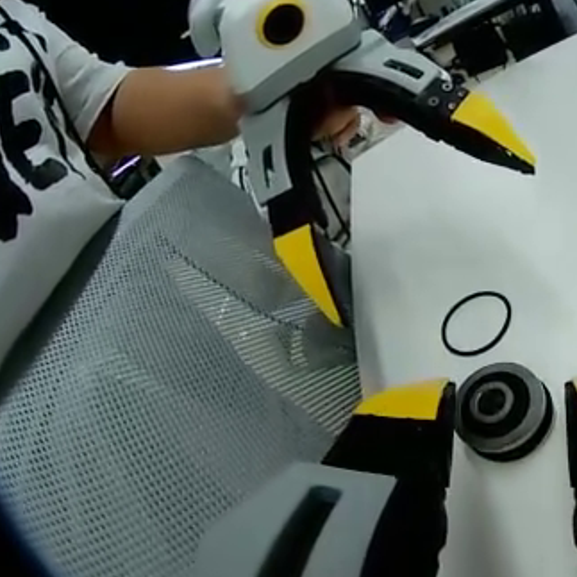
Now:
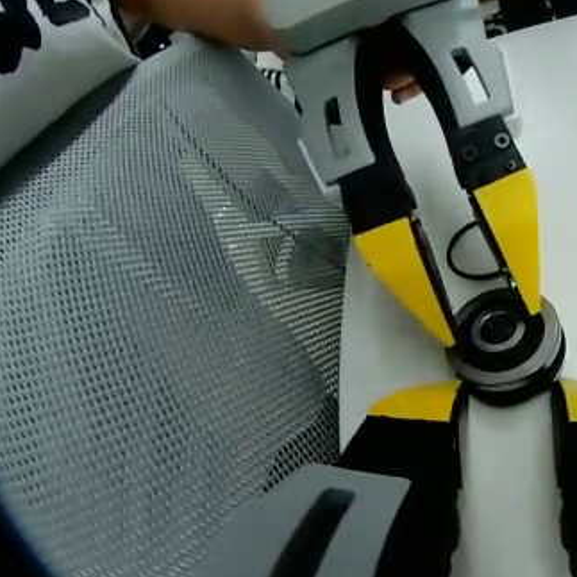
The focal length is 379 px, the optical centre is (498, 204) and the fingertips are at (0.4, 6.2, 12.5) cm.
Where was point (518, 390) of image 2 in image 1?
[515, 450]
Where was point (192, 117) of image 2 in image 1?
[185, 241]
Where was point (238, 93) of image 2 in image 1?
[221, 210]
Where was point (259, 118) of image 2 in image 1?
[245, 228]
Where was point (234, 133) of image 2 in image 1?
[226, 246]
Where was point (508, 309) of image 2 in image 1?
[498, 382]
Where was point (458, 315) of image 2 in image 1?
[459, 392]
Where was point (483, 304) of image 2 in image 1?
[477, 380]
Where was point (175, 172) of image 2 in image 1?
[183, 298]
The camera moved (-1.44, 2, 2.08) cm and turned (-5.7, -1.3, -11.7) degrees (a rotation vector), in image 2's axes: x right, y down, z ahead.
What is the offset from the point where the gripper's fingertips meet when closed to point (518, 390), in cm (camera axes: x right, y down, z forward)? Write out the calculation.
In image 1: (515, 450)
Lens distortion: too large to triangulate
Estimated depth ≈ 11.4 cm
Right of the camera ≈ 0.7 cm
Down from the camera ≈ 6.1 cm
Offset = (right, down, depth) - fingertips = (0.7, 6.1, 11.4) - (0.4, 6.2, 12.5) = (0.3, -0.1, -1.1) cm
Between the fingers? yes
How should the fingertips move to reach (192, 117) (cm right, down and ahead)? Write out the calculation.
In image 1: (185, 241)
Lens distortion: too large to triangulate
Estimated depth ≈ 17.1 cm
Right of the camera ≈ -18.8 cm
Down from the camera ≈ -5.4 cm
Offset = (right, down, depth) - fingertips = (-18.8, -5.4, 17.1) - (0.4, 6.2, 12.5) = (-19.2, -11.6, 4.6) cm
Between the fingers? no
